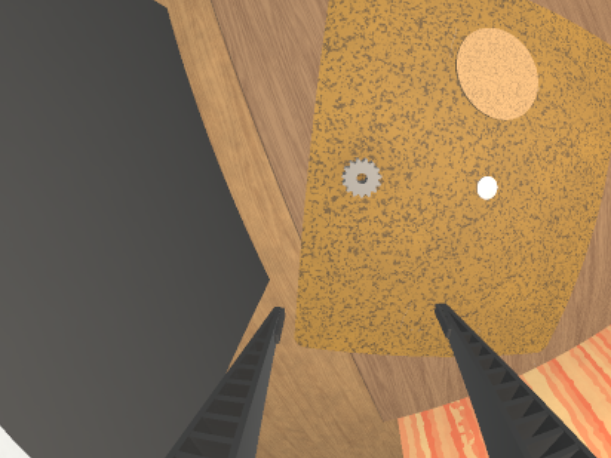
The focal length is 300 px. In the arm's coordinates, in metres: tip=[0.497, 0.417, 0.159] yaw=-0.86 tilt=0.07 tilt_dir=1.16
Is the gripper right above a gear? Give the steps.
Gear: at (368, 183)
Where the gripper would land: (353, 225)
Offset right in the picture ≈ 0.011 m
Offset up in the picture ≈ 0.041 m
Picture right, in the arm's axes = (cos(yaw), sin(yaw)) = (cos(-0.86), sin(-0.86)) = (0.652, -0.758)
Picture up, in the arm's axes = (-sin(yaw), cos(yaw)) = (0.758, 0.652)
Move = offset right × picture right + offset up × picture up = 0.011 × (0.652, -0.758) + 0.041 × (0.758, 0.652) = (0.038, 0.018) m
Target = tip + move = (0.497, 0.417) + (0.038, 0.018) = (0.535, 0.435) m
Distance to move = √(0.038² + 0.018²) = 0.042 m
Lined up (within 0.02 m)? 0.042 ≥ 0.02, so no
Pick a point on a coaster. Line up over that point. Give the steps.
Coaster: at (496, 73)
Where the gripper would land: (353, 225)
Offset right in the picture ≈ 0.126 m
Offset up in the picture ≈ 0.138 m
Picture right, in the arm's axes = (cos(yaw), sin(yaw)) = (cos(-0.86), sin(-0.86)) = (0.652, -0.758)
Picture up, in the arm's axes = (-sin(yaw), cos(yaw)) = (0.758, 0.652)
Move = offset right × picture right + offset up × picture up = 0.126 × (0.652, -0.758) + 0.138 × (0.758, 0.652) = (0.187, -0.006) m
Target = tip + move = (0.497, 0.417) + (0.187, -0.006) = (0.684, 0.411) m
Distance to move = √(0.187² + (-0.006)²) = 0.187 m
Lined up already (within 0.02 m)? 0.187 ≥ 0.02, so no
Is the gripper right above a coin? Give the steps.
Coin: at (487, 187)
Where the gripper would land: (353, 225)
Offset right in the picture ≈ 0.121 m
Offset up in the picture ≈ 0.036 m
Picture right, in the arm's axes = (cos(yaw), sin(yaw)) = (cos(-0.86), sin(-0.86)) = (0.652, -0.758)
Picture up, in the arm's axes = (-sin(yaw), cos(yaw)) = (0.758, 0.652)
Move = offset right × picture right + offset up × picture up = 0.121 × (0.652, -0.758) + 0.036 × (0.758, 0.652) = (0.106, -0.068) m
Target = tip + move = (0.497, 0.417) + (0.106, -0.068) = (0.603, 0.349) m
Distance to move = √(0.106² + (-0.068)²) = 0.126 m
Lined up (within 0.02 m)? 0.126 ≥ 0.02, so no
